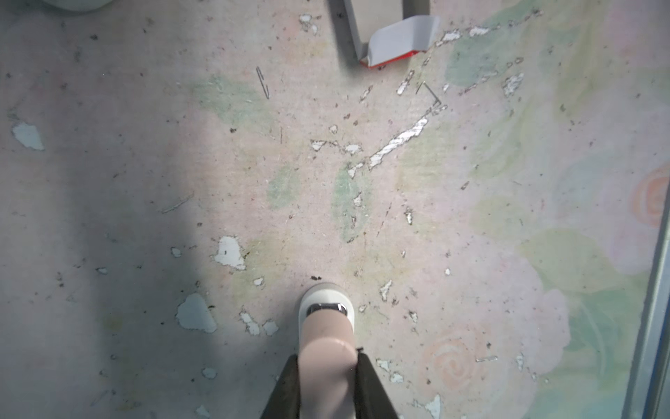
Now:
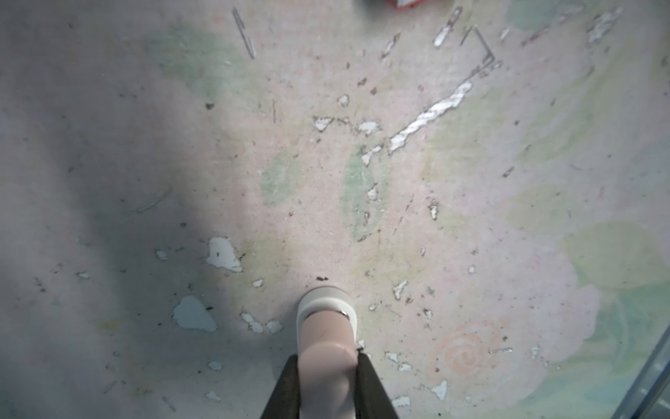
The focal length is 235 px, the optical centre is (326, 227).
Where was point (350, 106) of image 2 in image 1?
[338, 133]
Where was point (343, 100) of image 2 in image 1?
[333, 128]
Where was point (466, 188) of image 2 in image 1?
[433, 198]
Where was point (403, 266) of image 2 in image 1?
[387, 267]
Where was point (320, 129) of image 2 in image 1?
[316, 149]
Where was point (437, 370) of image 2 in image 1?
[428, 381]
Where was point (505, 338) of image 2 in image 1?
[488, 345]
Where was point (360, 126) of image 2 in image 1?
[346, 147]
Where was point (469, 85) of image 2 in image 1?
[425, 120]
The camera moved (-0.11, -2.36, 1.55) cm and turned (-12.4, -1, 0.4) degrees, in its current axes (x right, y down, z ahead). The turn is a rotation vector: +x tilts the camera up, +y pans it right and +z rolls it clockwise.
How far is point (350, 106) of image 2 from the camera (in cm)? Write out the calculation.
In image 1: (338, 133)
Lens distortion: small, but non-square pixels can throw off triangulation
Depth by eye ≈ 8.0 cm
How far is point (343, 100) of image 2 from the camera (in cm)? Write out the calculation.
In image 1: (333, 128)
Lens distortion: small, but non-square pixels can throw off triangulation
Depth by eye ≈ 7.9 cm
